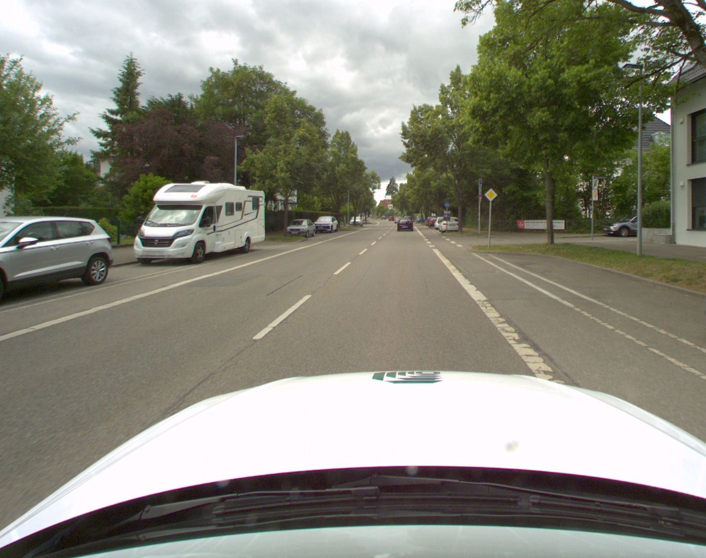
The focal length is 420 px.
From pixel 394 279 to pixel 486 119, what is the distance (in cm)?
991

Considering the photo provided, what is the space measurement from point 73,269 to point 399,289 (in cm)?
703

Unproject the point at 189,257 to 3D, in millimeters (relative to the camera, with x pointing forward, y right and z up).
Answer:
(14558, -5322, 774)

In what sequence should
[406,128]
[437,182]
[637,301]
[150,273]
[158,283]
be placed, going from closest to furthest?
[637,301], [158,283], [150,273], [406,128], [437,182]

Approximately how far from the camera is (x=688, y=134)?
15846 mm

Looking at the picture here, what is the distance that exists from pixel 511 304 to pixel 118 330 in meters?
5.95

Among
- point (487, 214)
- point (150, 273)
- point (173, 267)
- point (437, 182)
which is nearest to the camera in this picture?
point (150, 273)

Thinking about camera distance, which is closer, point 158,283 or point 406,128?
point 158,283

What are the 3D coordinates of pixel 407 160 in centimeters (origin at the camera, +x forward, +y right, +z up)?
(3171, 432, 923)

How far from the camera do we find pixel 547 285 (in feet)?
28.6

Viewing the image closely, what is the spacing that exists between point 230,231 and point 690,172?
64.1ft

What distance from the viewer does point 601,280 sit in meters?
9.10

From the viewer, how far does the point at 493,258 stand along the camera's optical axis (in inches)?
568

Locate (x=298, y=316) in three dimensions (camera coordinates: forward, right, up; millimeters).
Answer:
(6804, -799, -544)

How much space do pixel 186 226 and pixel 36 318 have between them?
7.63 meters

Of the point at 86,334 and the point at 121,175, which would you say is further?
the point at 121,175

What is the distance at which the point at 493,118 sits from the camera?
15084mm

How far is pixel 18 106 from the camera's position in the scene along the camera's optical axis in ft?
47.2

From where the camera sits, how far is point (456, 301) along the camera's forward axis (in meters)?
7.50

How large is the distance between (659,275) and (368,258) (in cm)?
948

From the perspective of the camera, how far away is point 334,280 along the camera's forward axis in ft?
34.0

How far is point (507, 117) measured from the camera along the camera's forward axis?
1493 centimetres

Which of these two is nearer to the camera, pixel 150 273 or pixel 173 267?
pixel 150 273
